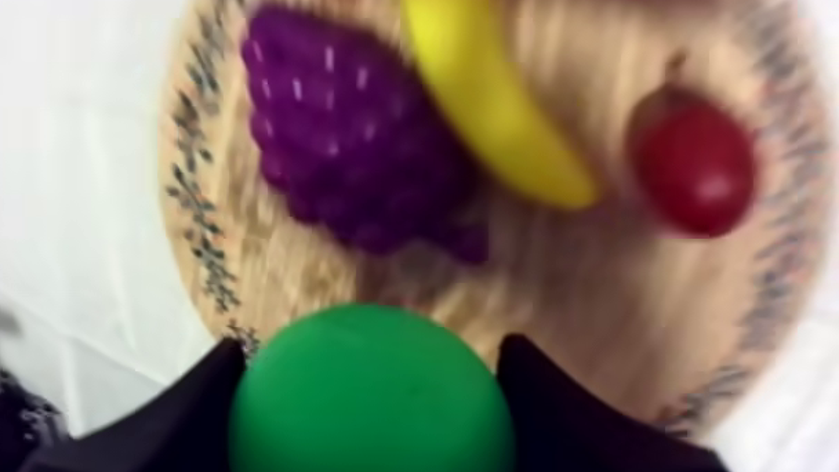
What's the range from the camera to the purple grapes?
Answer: Roughly 18.0 centimetres
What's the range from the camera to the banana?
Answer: Roughly 17.1 centimetres
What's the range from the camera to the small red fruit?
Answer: Roughly 15.3 centimetres
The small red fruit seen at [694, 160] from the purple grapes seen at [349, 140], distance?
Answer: Roughly 11.6 centimetres
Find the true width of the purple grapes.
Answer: Roughly 6.4 centimetres
